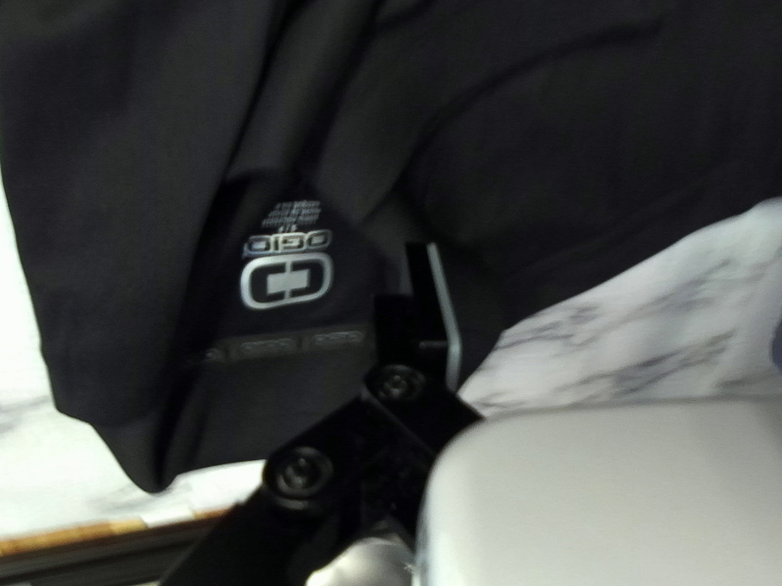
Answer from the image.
> Camera-to-logo @ (289, 277) range? A rough figure will do. Answer in a sentence.
Along the camera's viewing axis, the logo @ (289, 277) is 262 millimetres out.
> How long is the logo @ (289, 277) in actual size? A rough figure will do. Answer in a sentence.
The estimate for the length of the logo @ (289, 277) is 38 millimetres.
